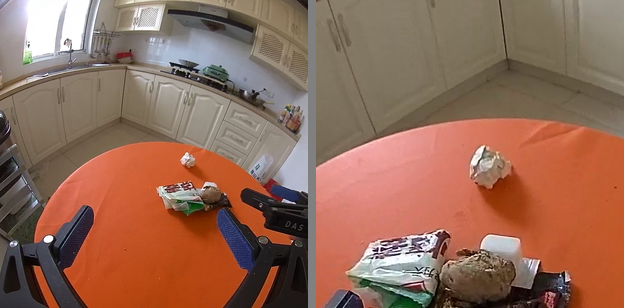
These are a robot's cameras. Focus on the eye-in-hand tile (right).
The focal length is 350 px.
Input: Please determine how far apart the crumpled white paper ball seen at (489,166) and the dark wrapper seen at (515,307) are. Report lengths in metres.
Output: 0.123 m
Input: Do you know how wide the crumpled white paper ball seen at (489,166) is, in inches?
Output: 1.3 in
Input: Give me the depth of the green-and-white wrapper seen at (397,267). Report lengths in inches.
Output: 8.6 in
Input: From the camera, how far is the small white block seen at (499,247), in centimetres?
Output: 22.5 cm
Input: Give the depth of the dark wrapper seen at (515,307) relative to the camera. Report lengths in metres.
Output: 0.206 m
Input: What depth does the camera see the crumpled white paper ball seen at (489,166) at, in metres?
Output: 0.287 m
